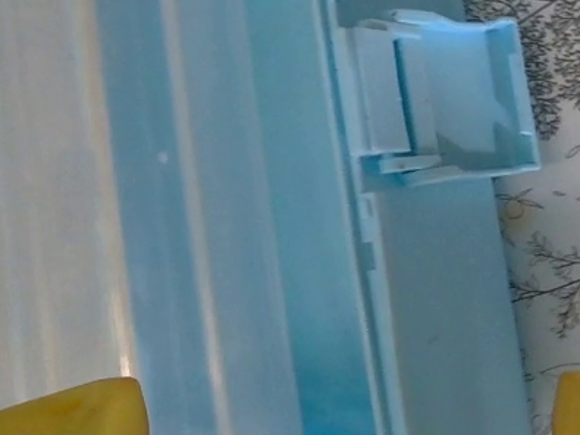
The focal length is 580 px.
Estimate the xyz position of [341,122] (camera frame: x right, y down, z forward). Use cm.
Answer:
(1.4, -2.5, 14.9)

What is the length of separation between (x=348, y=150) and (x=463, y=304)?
0.060 m

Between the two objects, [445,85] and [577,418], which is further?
[445,85]

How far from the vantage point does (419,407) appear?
0.151 meters

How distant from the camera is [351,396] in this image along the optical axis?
0.834 feet

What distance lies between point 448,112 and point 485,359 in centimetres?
7.6

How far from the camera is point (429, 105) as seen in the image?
160 millimetres

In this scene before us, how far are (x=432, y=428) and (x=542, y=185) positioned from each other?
0.085 metres

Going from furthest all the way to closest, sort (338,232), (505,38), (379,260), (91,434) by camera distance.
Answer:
(338,232)
(505,38)
(379,260)
(91,434)

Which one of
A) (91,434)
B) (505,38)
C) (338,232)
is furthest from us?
(338,232)

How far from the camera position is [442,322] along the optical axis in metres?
0.162

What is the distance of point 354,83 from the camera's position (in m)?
0.145

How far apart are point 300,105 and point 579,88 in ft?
0.418

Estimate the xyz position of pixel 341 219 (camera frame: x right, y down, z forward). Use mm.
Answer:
(23, 1, 249)

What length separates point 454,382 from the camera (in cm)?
16.2

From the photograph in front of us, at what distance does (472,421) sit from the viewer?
166 millimetres

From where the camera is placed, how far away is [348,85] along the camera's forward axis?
14.6 cm

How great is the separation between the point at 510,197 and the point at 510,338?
0.155ft

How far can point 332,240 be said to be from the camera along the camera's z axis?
25.5cm

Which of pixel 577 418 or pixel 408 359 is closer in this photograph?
pixel 577 418

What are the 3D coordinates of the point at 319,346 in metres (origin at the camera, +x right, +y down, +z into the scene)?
(0.014, 0.059, 0.269)

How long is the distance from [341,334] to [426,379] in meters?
0.103

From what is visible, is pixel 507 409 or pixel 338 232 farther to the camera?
pixel 338 232
